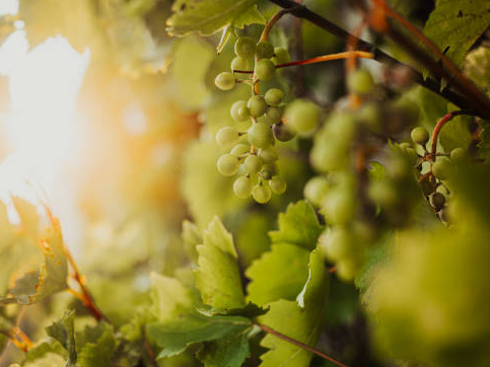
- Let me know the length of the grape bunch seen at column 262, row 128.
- 9.6cm
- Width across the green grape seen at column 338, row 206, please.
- 1.5cm
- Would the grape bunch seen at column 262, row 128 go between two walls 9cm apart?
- Yes
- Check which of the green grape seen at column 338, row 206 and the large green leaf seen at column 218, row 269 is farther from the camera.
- The large green leaf
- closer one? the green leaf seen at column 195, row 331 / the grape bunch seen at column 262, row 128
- The grape bunch
